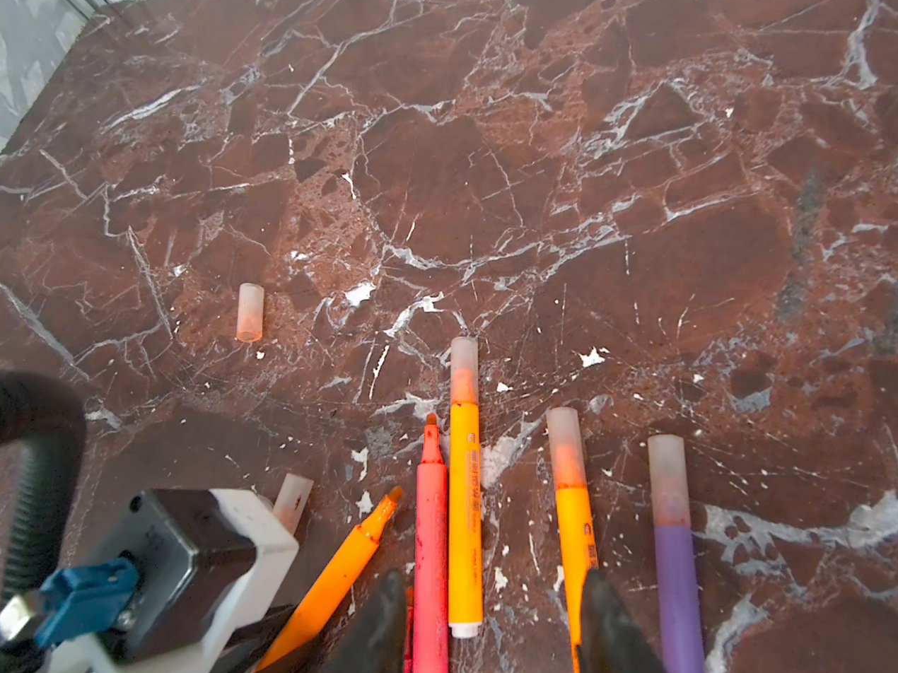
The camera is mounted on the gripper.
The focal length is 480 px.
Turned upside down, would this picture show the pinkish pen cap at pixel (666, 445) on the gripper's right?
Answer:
no
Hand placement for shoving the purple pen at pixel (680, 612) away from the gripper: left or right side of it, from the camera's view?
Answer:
left
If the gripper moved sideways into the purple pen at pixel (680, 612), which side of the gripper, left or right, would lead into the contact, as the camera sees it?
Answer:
right
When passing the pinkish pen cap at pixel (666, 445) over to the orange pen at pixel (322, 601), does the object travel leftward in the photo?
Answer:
yes
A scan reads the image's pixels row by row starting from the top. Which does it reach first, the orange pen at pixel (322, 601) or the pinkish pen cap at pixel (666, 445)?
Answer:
the pinkish pen cap
